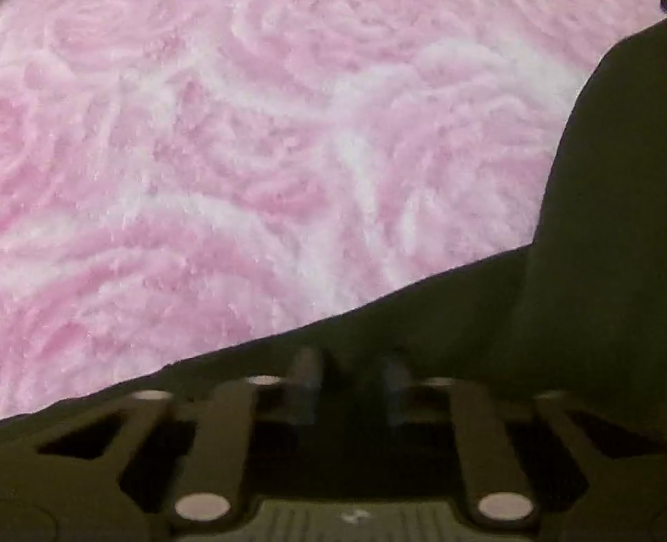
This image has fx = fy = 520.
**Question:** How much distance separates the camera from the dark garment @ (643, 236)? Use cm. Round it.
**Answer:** About 15 cm

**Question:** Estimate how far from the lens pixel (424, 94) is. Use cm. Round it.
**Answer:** About 19 cm

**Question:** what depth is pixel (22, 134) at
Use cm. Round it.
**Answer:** About 18 cm

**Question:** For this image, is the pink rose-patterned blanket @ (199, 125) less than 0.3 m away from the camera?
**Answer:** Yes

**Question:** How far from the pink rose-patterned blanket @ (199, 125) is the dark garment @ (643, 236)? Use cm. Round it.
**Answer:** About 16 cm

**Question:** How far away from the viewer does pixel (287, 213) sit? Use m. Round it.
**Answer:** About 0.17 m

